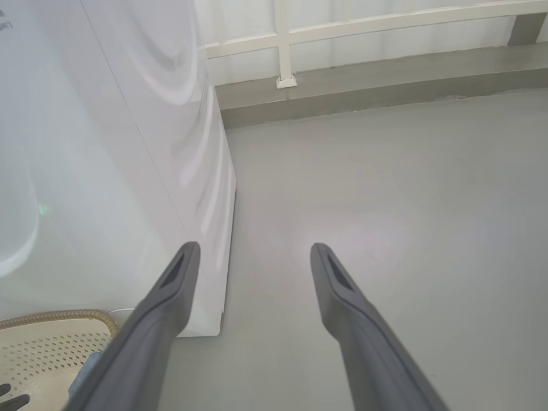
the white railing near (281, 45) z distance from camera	85 centimetres
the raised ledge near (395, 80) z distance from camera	94 centimetres
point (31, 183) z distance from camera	21 centimetres
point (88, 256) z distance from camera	28 centimetres
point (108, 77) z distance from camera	19 centimetres
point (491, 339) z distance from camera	40 centimetres
